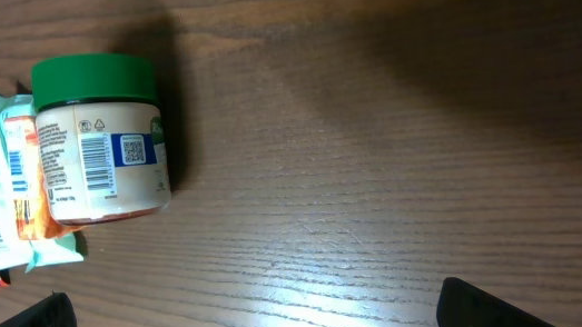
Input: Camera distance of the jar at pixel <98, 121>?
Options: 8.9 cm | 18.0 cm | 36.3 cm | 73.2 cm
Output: 18.0 cm
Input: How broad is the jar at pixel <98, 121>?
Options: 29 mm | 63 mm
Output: 63 mm
